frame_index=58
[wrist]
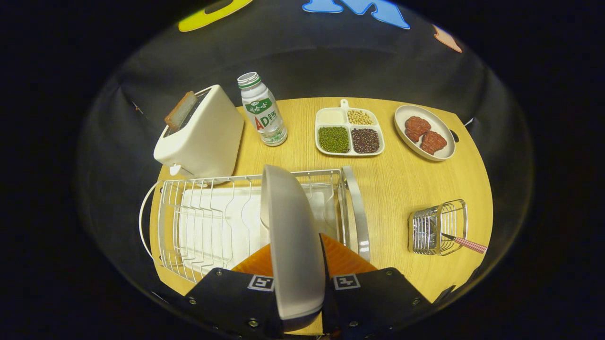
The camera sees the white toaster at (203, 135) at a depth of 21cm.
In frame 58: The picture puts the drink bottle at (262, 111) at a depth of 24cm.
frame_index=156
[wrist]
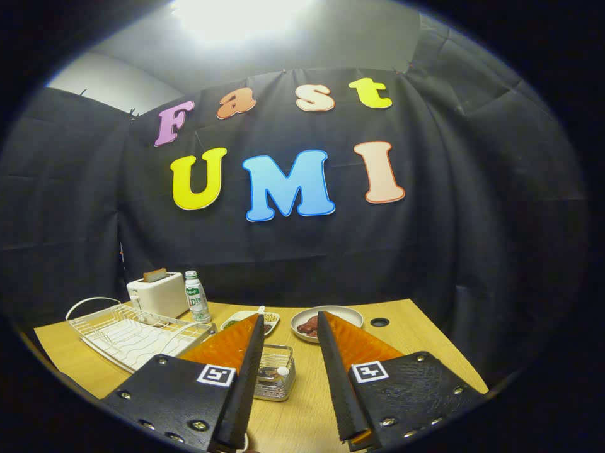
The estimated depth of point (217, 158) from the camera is 81cm.
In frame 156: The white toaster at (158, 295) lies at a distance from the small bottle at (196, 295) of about 12cm.
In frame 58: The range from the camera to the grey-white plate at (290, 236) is 8cm.
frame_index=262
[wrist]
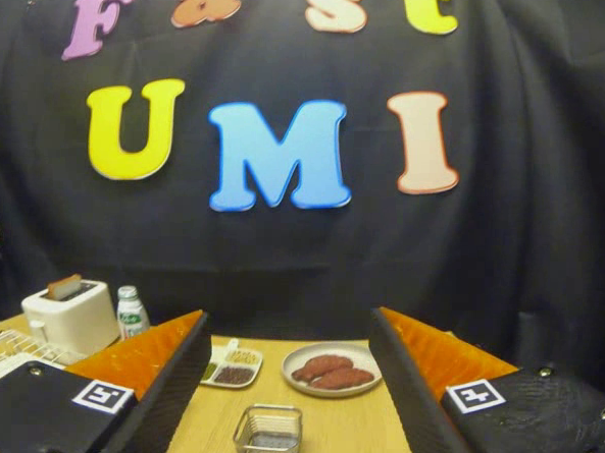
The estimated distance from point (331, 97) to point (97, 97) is 68cm.
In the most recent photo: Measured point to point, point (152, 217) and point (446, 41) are 99cm apart.
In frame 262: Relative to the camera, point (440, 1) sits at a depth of 73cm.
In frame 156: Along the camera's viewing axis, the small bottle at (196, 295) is 52cm out.
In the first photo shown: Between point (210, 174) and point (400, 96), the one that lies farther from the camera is point (400, 96).
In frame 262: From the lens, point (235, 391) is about 53cm away.
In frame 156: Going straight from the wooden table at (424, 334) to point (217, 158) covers 103cm.
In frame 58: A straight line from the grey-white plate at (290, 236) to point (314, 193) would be 21cm long.
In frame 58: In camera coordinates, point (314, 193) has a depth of 28cm.
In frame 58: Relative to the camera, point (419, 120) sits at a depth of 32cm.
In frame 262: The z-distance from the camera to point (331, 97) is 78cm.
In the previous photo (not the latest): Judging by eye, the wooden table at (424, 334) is 37cm from the camera.
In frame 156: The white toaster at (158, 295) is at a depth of 47cm.
